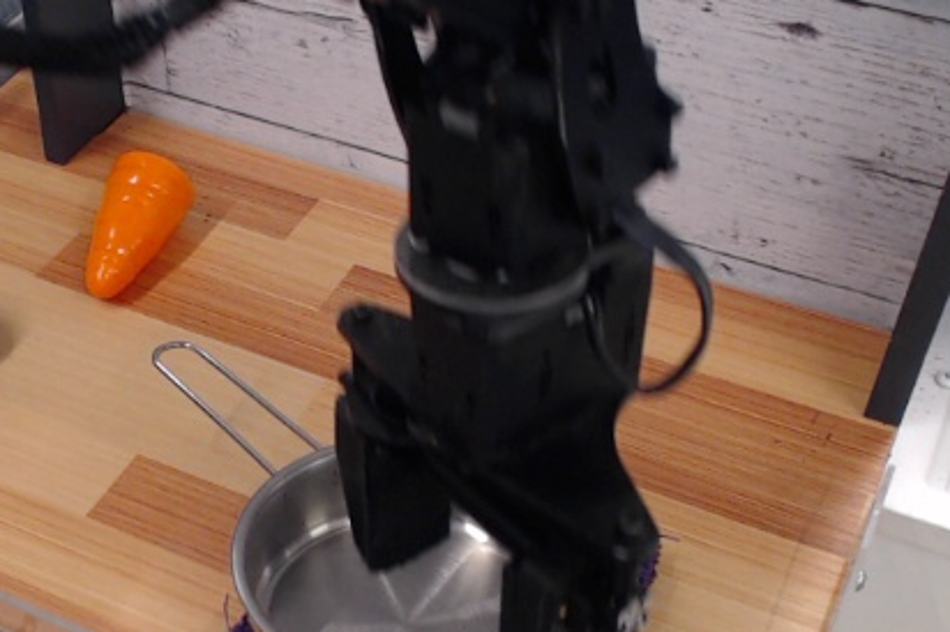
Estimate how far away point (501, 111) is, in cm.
25.3
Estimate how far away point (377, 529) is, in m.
0.355
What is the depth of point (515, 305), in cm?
27.0
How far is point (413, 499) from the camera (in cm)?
35.8
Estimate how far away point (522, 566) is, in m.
0.299
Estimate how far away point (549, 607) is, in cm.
29.4
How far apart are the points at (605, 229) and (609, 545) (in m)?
0.065
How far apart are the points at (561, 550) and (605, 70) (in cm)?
10.1
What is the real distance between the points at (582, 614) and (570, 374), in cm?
5.2
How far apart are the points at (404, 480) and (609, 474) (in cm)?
7.2
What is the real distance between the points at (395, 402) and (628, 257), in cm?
7.5
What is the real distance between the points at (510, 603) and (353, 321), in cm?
7.9
